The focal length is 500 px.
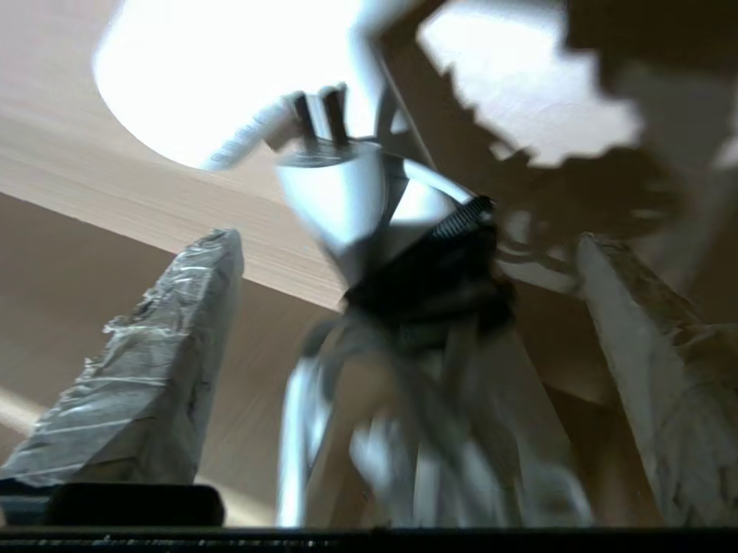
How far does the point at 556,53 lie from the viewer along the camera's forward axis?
0.17 meters

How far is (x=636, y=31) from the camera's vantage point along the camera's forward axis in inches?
6.22

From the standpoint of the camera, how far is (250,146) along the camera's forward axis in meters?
0.23

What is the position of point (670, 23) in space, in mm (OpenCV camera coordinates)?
(95, -80, 154)

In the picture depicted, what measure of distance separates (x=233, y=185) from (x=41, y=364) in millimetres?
116

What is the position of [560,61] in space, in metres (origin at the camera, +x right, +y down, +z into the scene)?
(0.066, -0.074, 0.169)

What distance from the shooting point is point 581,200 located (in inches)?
7.57

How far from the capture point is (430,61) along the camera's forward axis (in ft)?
0.60

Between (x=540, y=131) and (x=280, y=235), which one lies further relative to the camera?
(x=280, y=235)

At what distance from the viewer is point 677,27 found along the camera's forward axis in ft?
0.51

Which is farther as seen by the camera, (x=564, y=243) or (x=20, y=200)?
(x=20, y=200)

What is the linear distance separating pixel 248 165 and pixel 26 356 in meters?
0.13

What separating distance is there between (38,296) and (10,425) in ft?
0.23

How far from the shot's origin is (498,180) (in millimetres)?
197

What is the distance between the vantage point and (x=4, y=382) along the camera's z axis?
20.5 cm

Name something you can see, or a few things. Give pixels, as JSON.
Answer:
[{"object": "handle", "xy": [354, 200]}]

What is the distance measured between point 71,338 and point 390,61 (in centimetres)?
18.7
